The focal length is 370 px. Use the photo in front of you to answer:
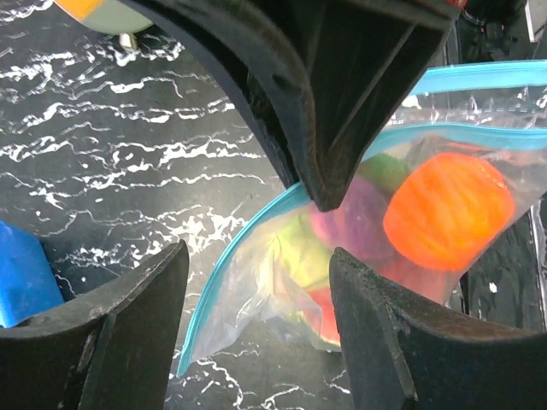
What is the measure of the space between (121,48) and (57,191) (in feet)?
0.763

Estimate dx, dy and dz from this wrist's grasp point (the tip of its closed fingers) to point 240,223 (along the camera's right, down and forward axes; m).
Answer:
(-0.031, 0.001, 0.274)

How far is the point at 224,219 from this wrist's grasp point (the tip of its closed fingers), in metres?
0.284

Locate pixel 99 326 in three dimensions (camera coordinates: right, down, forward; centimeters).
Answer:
(-3.5, 2.5, 7.3)

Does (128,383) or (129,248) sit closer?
(128,383)

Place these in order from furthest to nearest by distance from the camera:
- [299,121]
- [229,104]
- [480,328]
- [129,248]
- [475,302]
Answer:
[229,104] → [129,248] → [475,302] → [299,121] → [480,328]

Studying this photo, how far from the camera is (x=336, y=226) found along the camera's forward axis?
190mm

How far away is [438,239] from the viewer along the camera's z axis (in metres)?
0.200

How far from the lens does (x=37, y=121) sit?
538mm

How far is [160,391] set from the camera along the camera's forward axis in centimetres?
11.3

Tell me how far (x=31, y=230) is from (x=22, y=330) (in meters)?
0.506

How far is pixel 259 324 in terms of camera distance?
385 millimetres

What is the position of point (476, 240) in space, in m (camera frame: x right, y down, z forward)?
(0.107, 0.019, 0.197)

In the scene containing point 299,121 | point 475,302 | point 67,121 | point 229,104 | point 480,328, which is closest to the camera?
point 480,328

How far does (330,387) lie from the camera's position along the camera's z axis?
1.163ft

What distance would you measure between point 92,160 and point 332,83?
0.465m

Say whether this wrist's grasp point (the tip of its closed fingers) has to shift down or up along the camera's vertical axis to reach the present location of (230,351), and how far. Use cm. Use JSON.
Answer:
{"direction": "down", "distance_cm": 13.3}

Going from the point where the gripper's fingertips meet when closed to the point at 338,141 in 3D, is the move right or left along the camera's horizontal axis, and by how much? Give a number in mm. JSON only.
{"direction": "right", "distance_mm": 30}

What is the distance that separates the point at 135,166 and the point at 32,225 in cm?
16.5

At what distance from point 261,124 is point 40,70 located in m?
0.601

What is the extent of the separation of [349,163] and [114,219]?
1.289 feet

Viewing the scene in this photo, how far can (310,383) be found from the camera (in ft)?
1.178

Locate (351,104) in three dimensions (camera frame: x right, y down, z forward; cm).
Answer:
(2.5, -3.2, 12.0)

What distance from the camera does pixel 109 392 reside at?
76 millimetres

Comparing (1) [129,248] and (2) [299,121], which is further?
(1) [129,248]

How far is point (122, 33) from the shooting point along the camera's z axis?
497mm

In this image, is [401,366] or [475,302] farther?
[475,302]
